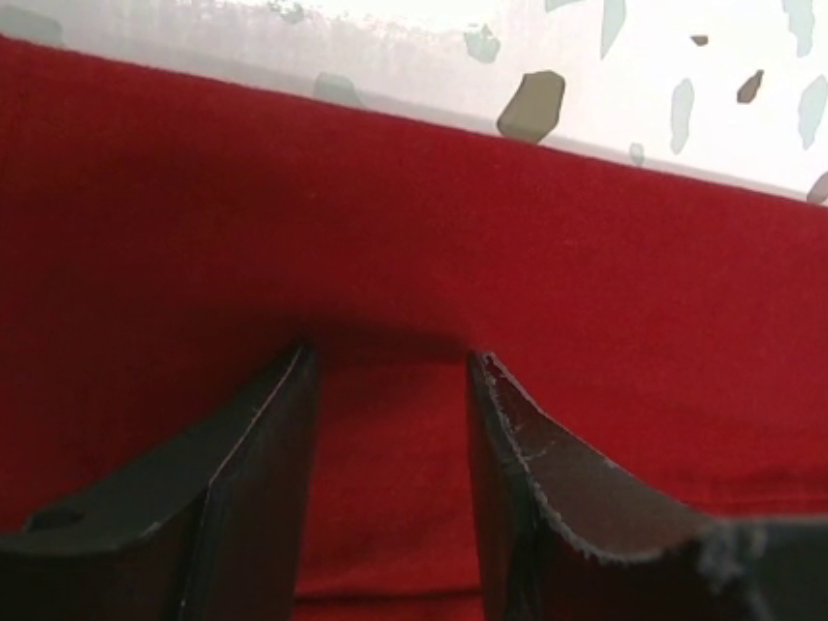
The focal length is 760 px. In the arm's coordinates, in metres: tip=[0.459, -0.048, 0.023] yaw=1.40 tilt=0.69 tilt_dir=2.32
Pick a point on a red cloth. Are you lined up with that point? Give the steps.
Red cloth: at (59, 246)
Going straight down, the gripper lands at: (366, 340)
Offset right in the picture ≈ -0.056 m
Offset up in the picture ≈ 0.028 m
Picture right, in the arm's axes = (cos(yaw), sin(yaw)) = (cos(1.40), sin(1.40)) = (0.170, 0.985)
Picture up, in the arm's axes = (-sin(yaw), cos(yaw)) = (-0.985, 0.170)
Move = offset right * picture right + offset up * picture up = -0.056 * (0.170, 0.985) + 0.028 * (-0.985, 0.170) = (-0.037, -0.050) m
Goal = tip + move = (0.459, -0.048) + (-0.037, -0.050) = (0.422, -0.098) m
Length of the move = sqrt((-0.037)^2 + (-0.050)^2) = 0.062 m
Lined up (within 0.02 m)? 0.062 >= 0.02, so no
